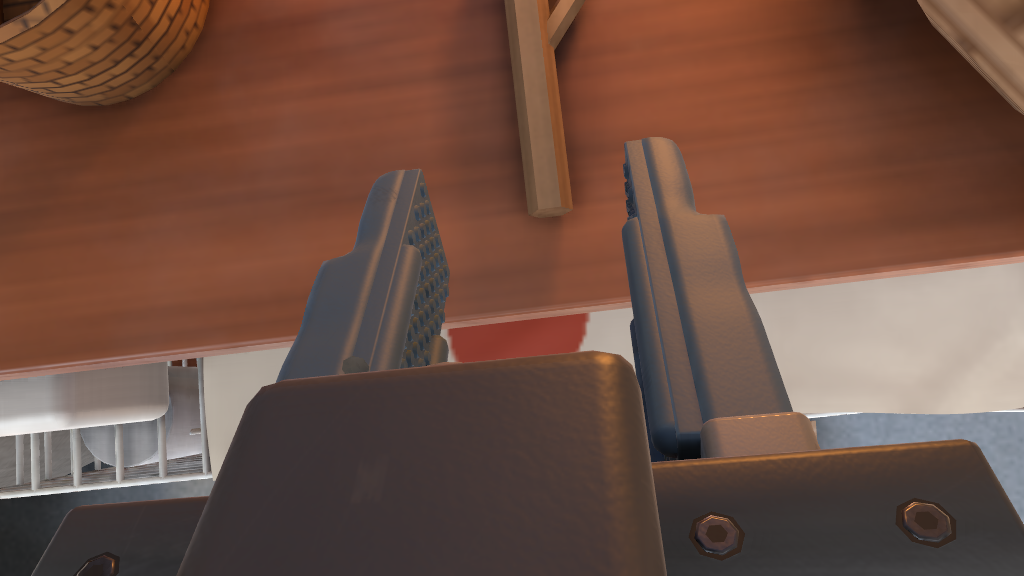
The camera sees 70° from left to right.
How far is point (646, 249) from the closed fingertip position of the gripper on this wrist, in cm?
4.5

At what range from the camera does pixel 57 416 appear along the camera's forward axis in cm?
30.0

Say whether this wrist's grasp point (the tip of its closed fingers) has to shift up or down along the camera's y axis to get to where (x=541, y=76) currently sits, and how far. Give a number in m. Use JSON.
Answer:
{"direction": "up", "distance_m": 0.050}

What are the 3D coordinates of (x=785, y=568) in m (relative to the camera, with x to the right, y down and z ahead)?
(0.023, 0.024, 0.063)

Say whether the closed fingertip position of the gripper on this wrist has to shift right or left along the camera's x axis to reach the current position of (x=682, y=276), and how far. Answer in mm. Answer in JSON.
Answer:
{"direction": "right", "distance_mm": 21}

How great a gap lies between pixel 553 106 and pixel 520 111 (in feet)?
0.035

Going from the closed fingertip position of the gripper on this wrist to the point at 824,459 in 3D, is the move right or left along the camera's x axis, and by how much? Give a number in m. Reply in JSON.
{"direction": "right", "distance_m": 0.026}

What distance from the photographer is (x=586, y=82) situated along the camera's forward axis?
0.242 metres

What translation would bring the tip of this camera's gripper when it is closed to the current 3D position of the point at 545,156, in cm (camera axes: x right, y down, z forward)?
(0.6, -2.4, 7.0)

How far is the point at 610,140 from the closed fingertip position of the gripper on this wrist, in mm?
92

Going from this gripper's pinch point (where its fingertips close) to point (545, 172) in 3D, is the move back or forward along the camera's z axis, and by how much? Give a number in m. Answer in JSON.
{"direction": "forward", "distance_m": 0.069}

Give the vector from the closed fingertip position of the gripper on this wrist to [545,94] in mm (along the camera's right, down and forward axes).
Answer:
(6, -44, 72)

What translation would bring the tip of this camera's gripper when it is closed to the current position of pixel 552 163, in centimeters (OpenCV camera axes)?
(0.8, -2.2, 6.9)

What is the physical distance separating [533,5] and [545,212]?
0.216 ft

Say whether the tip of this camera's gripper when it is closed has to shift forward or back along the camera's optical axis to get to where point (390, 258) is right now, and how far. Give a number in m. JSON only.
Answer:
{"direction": "back", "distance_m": 0.030}

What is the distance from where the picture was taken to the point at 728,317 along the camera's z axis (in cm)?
10.1

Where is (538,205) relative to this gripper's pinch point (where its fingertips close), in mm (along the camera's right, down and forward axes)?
(4, -9, 68)

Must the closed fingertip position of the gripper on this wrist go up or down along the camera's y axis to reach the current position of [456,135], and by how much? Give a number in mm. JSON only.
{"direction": "up", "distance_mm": 34}

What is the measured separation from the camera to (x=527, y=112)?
0.229m
